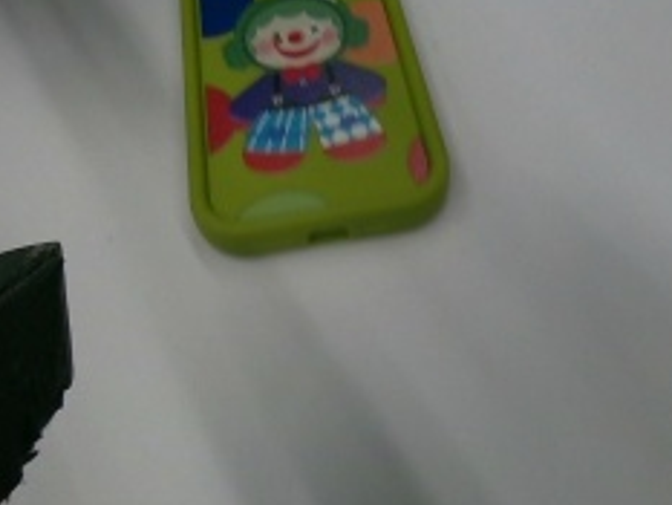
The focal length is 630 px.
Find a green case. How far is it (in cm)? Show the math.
Pixel: (318, 154)
Endpoints: (184, 86), (412, 50)
Span in pixels = sqrt((412 - 184)^2 + (86 - 50)^2) = 231 px
Actual span ≈ 7.4 cm
Distance = focal length * actual span / span in pixels = 630 * 7.4 / 231 = 20.2 cm
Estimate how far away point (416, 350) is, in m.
0.165
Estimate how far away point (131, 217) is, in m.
0.195
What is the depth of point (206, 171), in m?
0.187
